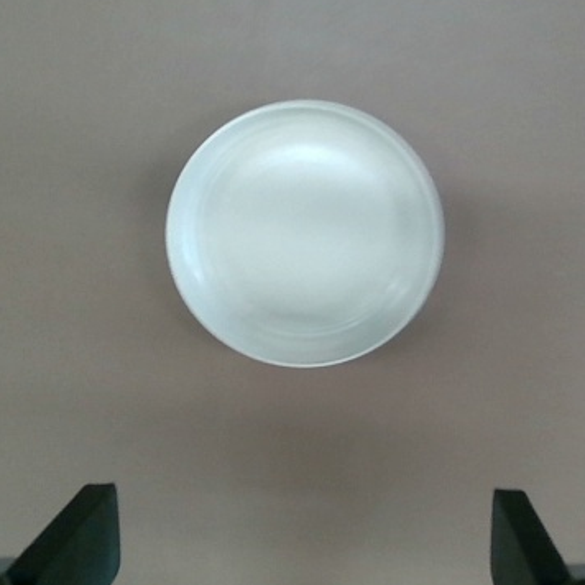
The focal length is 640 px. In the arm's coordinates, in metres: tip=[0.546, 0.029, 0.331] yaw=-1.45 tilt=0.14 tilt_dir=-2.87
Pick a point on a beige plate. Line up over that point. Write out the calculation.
Beige plate: pixel (306, 232)
Going straight down, the gripper lands at: (323, 238)
Offset right in the picture: about -0.014 m
Offset up in the picture: about 0.005 m
Picture right, in the arm's axes = (cos(yaw), sin(yaw)) = (cos(-1.45), sin(-1.45)) = (0.121, -0.993)
Picture up, in the arm's axes = (-sin(yaw), cos(yaw)) = (0.993, 0.121)
Move = offset right * picture right + offset up * picture up = -0.014 * (0.121, -0.993) + 0.005 * (0.993, 0.121) = (0.003, 0.015) m
Target = tip + move = (0.546, 0.029) + (0.003, 0.015) = (0.549, 0.044) m
Distance to move = sqrt(0.003^2 + 0.015^2) = 0.015 m
Lined up already (within 0.02 m)? 0.015 < 0.02, so yes
